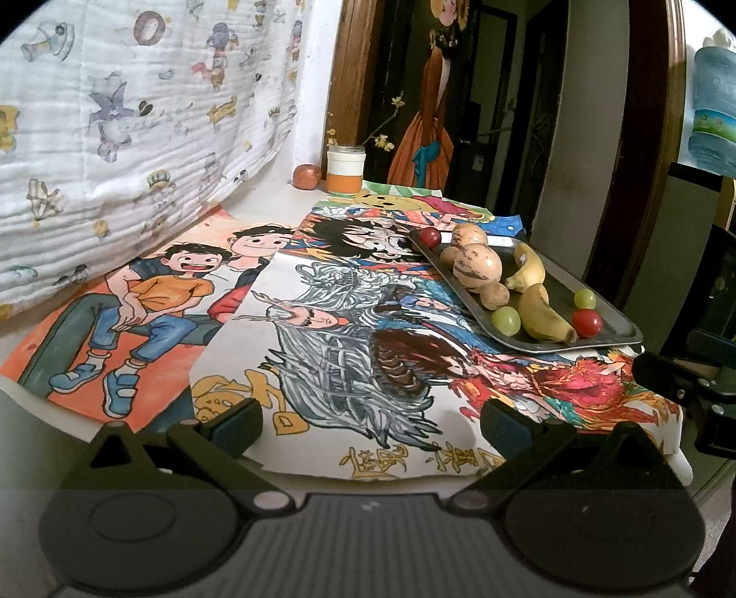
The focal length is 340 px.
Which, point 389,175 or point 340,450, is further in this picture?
point 389,175

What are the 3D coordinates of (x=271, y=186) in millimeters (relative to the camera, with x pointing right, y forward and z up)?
(-206, 649, 274)

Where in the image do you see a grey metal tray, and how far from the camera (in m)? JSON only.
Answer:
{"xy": [612, 322], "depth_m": 0.319}

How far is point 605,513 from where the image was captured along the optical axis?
1.77 inches

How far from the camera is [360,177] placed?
0.71 m

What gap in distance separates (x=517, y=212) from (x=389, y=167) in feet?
5.47

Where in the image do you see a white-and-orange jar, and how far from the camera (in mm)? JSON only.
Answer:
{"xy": [346, 169], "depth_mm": 681}

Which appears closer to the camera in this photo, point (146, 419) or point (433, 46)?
point (146, 419)

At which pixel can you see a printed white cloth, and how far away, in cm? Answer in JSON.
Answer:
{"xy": [115, 138], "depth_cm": 18.5}

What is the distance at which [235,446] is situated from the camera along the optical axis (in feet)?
0.36

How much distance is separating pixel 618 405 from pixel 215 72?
51.1cm

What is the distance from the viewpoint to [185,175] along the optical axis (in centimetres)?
30.3

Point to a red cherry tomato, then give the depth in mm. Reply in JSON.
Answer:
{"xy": [587, 322], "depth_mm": 282}

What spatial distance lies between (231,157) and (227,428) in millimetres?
442

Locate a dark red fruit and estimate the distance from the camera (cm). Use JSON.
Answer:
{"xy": [429, 237], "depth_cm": 45.1}

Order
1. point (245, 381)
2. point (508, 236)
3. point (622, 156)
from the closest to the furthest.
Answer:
point (245, 381)
point (508, 236)
point (622, 156)

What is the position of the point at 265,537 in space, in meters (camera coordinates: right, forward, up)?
(-0.018, 0.047, -0.037)

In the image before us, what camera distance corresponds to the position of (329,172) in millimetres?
696

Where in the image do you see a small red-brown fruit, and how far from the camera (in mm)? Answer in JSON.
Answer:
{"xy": [307, 176], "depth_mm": 702}

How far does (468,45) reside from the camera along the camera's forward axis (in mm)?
1184

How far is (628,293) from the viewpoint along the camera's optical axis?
31.91 inches

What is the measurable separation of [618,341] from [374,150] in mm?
908

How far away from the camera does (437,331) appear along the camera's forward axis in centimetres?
25.4
